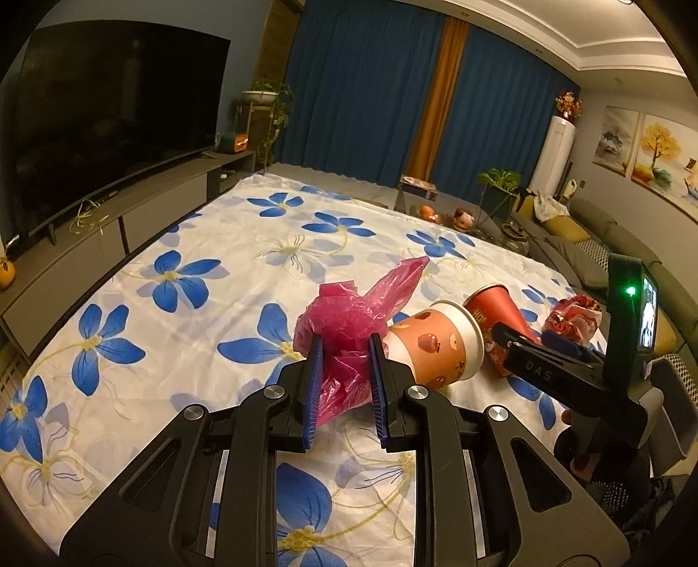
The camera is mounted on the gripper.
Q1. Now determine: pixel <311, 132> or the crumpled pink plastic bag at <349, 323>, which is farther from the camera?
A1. pixel <311, 132>

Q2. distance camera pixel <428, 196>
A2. 156.3 centimetres

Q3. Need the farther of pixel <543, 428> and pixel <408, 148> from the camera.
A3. pixel <408, 148>

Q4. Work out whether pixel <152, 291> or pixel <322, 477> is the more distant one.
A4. pixel <152, 291>

